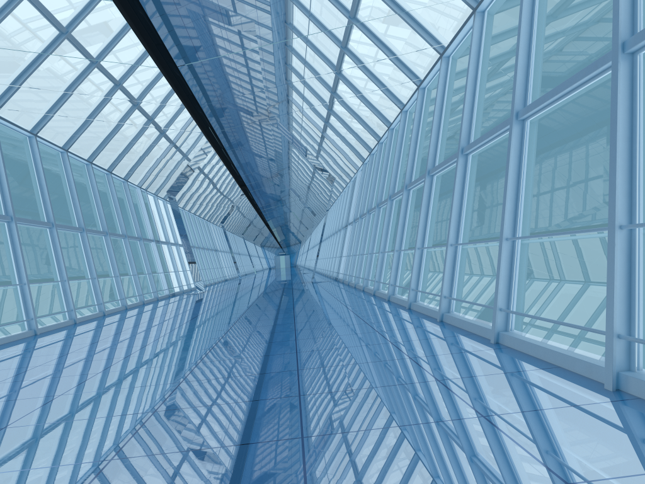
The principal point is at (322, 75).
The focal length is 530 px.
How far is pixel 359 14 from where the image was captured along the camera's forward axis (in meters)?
7.41

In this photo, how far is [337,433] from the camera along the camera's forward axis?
9.51ft

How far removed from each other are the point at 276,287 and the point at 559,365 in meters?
19.1

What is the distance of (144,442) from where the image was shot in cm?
306

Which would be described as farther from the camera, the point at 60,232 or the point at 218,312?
the point at 60,232

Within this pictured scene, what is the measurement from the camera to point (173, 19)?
6.03 metres

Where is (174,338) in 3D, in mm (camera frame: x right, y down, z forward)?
(-2134, 3798, 7706)

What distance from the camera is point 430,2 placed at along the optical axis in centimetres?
772

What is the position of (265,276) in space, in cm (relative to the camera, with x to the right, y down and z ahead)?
(-436, 1538, 4079)

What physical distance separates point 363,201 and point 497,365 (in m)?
15.3

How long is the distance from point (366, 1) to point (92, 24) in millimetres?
3367

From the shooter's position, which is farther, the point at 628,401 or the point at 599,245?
the point at 599,245

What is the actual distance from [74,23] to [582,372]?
585cm

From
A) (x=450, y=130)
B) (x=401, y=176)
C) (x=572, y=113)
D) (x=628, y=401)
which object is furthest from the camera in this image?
(x=572, y=113)

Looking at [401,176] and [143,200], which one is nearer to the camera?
[143,200]

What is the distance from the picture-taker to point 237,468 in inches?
99.6

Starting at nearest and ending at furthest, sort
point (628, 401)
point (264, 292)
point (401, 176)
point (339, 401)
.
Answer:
point (628, 401), point (339, 401), point (264, 292), point (401, 176)

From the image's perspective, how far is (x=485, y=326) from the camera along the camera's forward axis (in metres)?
5.58

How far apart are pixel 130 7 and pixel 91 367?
396 cm

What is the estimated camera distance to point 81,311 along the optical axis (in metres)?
27.5

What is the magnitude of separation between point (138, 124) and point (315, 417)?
8.59 meters

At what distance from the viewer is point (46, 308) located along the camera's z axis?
89.9ft

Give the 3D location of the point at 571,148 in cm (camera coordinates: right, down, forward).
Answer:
(1642, 479, 3515)
